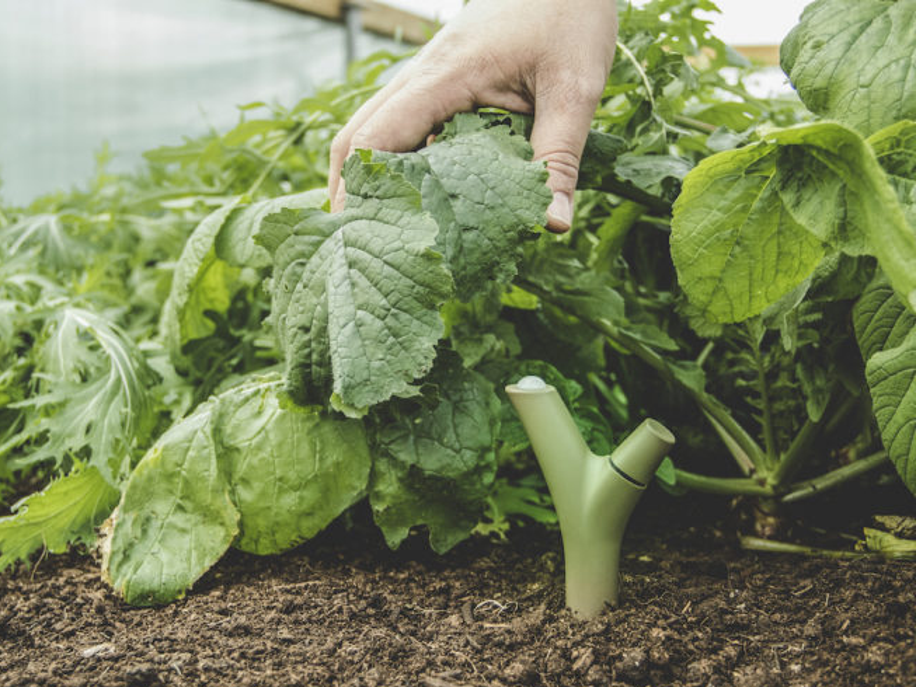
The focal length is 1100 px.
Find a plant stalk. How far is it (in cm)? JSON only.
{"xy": [665, 372], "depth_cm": 58.7}
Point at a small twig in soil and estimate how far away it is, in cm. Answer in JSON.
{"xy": [797, 548], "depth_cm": 56.5}
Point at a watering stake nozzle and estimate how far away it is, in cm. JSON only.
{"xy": [587, 488], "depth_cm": 49.2}
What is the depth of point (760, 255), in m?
0.467
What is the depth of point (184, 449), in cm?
56.3
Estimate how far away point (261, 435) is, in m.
0.558
